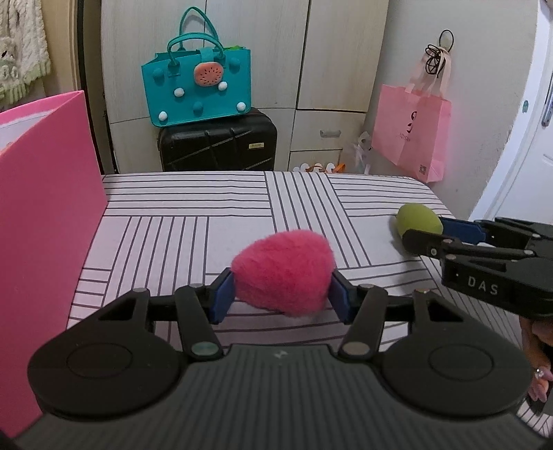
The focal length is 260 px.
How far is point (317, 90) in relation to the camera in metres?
0.911

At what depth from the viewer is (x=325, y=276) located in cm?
13.8

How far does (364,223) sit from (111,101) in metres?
0.871

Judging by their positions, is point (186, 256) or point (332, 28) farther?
point (332, 28)

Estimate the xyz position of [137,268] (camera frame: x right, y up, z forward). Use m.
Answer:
(-0.101, -0.039, 0.162)

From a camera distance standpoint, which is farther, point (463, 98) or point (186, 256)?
point (463, 98)

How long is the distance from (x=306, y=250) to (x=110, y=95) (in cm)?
88.0

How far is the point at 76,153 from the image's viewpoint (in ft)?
0.469

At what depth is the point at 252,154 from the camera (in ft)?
2.485

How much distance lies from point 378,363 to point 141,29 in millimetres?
916

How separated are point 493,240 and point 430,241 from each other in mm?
71

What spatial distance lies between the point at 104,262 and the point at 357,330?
178 millimetres

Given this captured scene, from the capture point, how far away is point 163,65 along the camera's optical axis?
21.13 inches

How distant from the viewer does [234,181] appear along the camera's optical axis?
0.847 ft

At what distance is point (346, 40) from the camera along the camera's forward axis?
79.5cm

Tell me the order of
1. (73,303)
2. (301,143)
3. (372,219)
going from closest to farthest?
(73,303), (372,219), (301,143)

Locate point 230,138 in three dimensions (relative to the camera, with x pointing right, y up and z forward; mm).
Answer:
(-136, 212, 697)

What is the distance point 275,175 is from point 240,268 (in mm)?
151

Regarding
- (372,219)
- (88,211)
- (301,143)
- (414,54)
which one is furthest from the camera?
(301,143)

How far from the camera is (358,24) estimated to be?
0.760m

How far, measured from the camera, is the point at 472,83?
508 mm

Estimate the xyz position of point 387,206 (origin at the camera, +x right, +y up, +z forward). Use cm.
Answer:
(11.6, 0.8, 25.7)

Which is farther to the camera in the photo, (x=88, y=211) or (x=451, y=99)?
(x=451, y=99)
